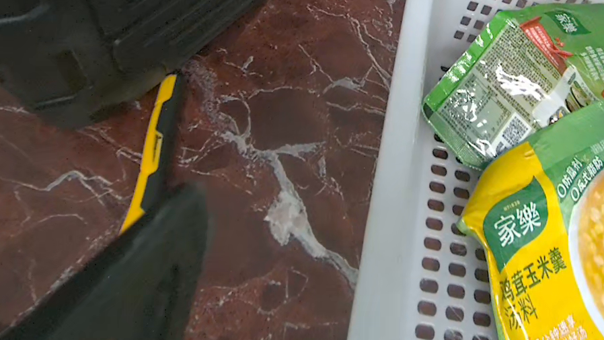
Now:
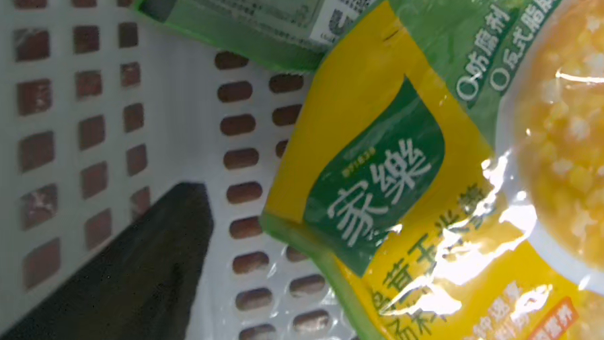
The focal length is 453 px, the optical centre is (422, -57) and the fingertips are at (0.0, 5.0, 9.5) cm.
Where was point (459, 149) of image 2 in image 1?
[553, 222]
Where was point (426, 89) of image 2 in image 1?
[544, 183]
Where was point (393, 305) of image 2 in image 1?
[512, 295]
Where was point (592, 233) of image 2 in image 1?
out of view
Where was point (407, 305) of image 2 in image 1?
[518, 299]
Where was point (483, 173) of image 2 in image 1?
[562, 243]
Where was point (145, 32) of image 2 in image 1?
[416, 121]
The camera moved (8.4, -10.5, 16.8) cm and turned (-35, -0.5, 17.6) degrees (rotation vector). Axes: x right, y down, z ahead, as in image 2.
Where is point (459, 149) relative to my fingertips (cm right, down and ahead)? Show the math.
In image 1: (553, 222)
Lens distortion: small
Without the rotation = (553, 222) rotated by (35, 0.5, -17.6) degrees = (569, -124)
Parallax in y = -124 - 149 = -273 px
Pixels from centre = -124 - (-57) = -67 px
Depth = (focal length · move down - pixels from centre · move ahead) / parallax = (453 · (-10.5) - (-67) · 16.8) / (-273) = (-4756.5 - (-1125.6)) / (-273) = -3630.9 / (-273) = 13.3 cm
Right of the camera ≈ 1.1 cm
Down from the camera ≈ 5.7 cm
Offset = (right, down, depth) - fingertips = (1.1, 5.7, 13.3) - (0.0, 5.0, 9.5) = (1.1, 0.7, 3.8) cm
Between the fingers? no
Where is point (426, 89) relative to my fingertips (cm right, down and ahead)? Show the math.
In image 1: (544, 183)
Lens distortion: small, but non-square pixels can throw off triangulation
Estimated depth ≈ 12.1 cm
Right of the camera ≈ 0.1 cm
Down from the camera ≈ 3.6 cm
Offset = (right, down, depth) - fingertips = (0.1, 3.6, 12.1) - (0.0, 5.0, 9.5) = (0.1, -1.4, 2.6) cm
Between the fingers? no
